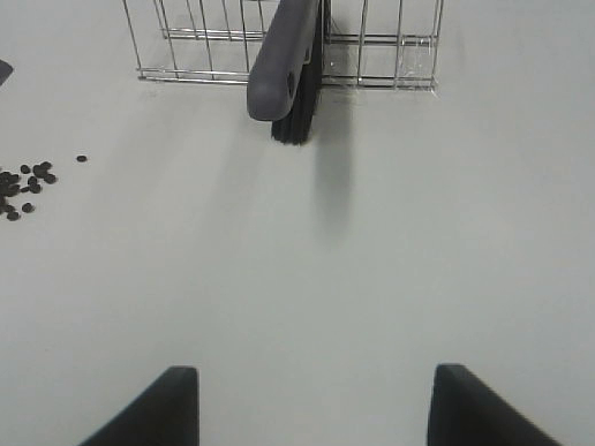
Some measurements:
**How distant is the brush handle @ x=287, y=40 from the gripper fingertips?
a: 30.5 cm
b: 16.9 cm
c: 5.2 cm
d: 9.3 cm**
a: 30.5 cm

